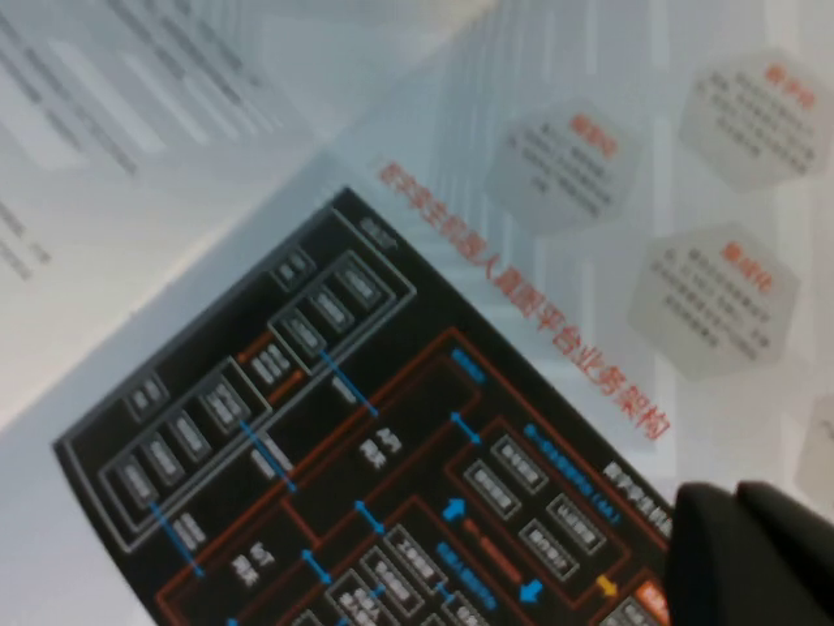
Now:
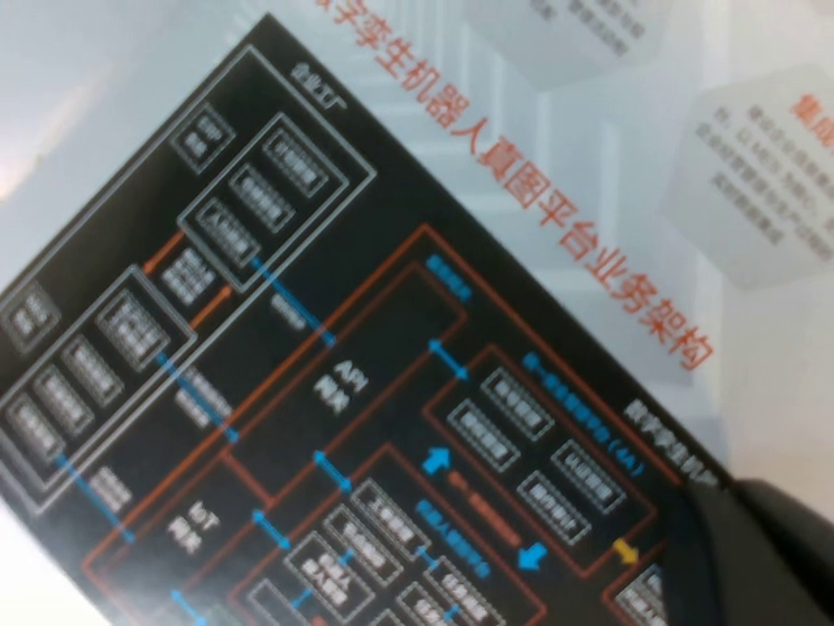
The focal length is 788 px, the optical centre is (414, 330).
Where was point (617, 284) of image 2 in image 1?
[595, 373]
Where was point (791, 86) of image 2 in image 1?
[718, 235]
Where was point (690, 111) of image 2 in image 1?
[646, 252]
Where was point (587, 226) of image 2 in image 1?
[572, 330]
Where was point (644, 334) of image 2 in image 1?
[617, 411]
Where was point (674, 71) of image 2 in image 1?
[634, 224]
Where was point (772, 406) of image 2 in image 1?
[716, 466]
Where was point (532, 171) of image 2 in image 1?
[531, 291]
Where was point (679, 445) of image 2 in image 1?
[646, 498]
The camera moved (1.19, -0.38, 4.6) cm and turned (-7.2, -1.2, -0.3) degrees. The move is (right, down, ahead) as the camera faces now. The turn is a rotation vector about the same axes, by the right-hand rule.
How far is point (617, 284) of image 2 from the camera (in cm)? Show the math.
Same point in image 1: (595, 373)
Lens distortion: small
Corrected for the turn = (595, 373) rotated by (7.2, 1.2, 0.3) degrees = (613, 275)
Parallax in y = 275 − 284 = -9 px, too small to triangulate
Depth by eye ≈ 12.9 cm
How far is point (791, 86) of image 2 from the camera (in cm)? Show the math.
Same point in image 1: (718, 235)
Lens distortion: small
Corrected for the turn = (718, 235) rotated by (7.2, 1.2, 0.3) degrees = (745, 133)
Parallax in y = 133 − 86 = 47 px
Pixels from centre = 133 − 330 = -197 px
Depth = (focal length × move down − pixels from centre × move ahead) / parallax = (788 × (-0.38) − (-197) × 4.6) / 47 = (-299.44 − (-906.2)) / 47 = 606.76 / 47 = 12.9 cm
